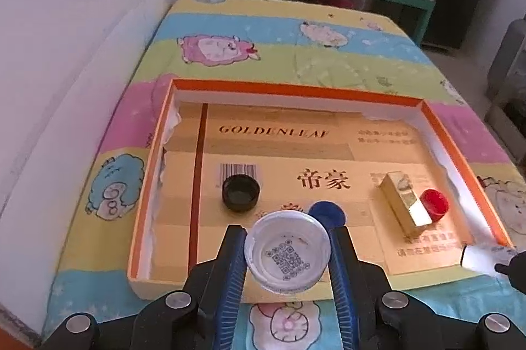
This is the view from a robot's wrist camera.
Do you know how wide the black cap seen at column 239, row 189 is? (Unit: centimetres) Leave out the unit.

3.0

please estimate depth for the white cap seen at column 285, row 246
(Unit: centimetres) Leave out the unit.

12.0

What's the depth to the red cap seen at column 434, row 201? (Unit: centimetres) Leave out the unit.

29.8

